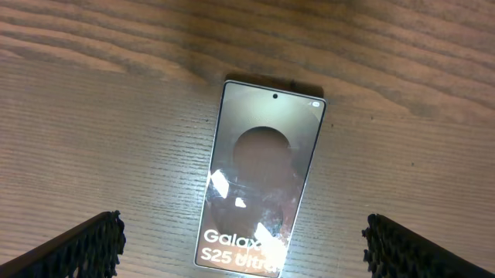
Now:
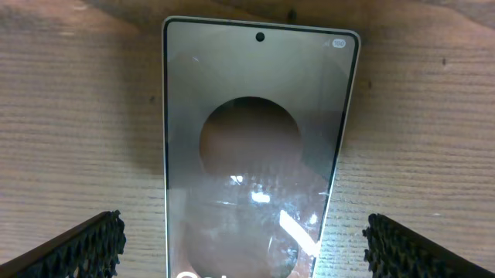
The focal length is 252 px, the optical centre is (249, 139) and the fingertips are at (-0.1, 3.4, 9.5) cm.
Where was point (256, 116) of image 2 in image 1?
[268, 137]
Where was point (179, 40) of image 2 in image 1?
[231, 93]
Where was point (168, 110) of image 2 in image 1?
[218, 128]
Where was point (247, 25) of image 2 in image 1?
[269, 89]
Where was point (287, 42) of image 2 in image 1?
[289, 100]
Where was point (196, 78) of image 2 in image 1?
[237, 113]
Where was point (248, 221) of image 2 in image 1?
[255, 199]
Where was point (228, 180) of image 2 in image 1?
[247, 173]
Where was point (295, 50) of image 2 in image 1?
[292, 105]
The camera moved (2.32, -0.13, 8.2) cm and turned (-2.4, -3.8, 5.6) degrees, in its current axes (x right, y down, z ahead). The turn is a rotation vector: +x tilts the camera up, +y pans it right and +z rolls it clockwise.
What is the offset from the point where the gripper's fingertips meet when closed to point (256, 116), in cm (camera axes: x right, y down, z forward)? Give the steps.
Same point in image 1: (268, 137)
Lens distortion: small
Corrected for the turn = (268, 137) rotated by (2.4, 3.8, -5.6) degrees = (284, 124)
Parallax in x = 284 - 256 = 28 px
Pixels from centre = 284 - 249 = 35 px
Depth = (focal length * move right - pixels from centre * move ahead) / parallax = (252 * 2.32 - 35 * 8.2) / 28 = (584.64 - 287) / 28 = 297.64 / 28 = 10.6 cm
Right of the camera = (x - centre x) * depth / focal length = (256 - 249) * 10.6 / 252 = 0.3 cm
Down from the camera = (y - centre y) * depth / focal length = (116 - 139) * 10.6 / 252 = -1.0 cm
Offset = (right, down, depth) - fingertips = (0.3, -1.0, 10.6) - (-0.1, 3.4, 9.5) = (0.4, -4.4, 1.1) cm
Between the fingers? no
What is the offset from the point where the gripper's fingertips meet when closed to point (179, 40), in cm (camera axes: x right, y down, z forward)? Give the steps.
Same point in image 1: (231, 93)
Lens distortion: small
Corrected for the turn = (231, 93) rotated by (2.4, 3.8, -5.6) degrees = (243, 83)
Parallax in x = 243 - 179 = 64 px
Pixels from centre = 243 - 249 = -6 px
Depth = (focal length * move right - pixels from centre * move ahead) / parallax = (252 * 2.32 - (-6) * 8.2) / 64 = (584.64 - (-49.2)) / 64 = 633.84 / 64 = 9.9 cm
Right of the camera = (x - centre x) * depth / focal length = (179 - 249) * 9.9 / 252 = -2.8 cm
Down from the camera = (y - centre y) * depth / focal length = (40 - 139) * 9.9 / 252 = -3.9 cm
Offset = (right, down, depth) - fingertips = (-2.8, -3.9, 9.9) - (-0.1, 3.4, 9.5) = (-2.7, -7.3, 0.4) cm
Between the fingers? no
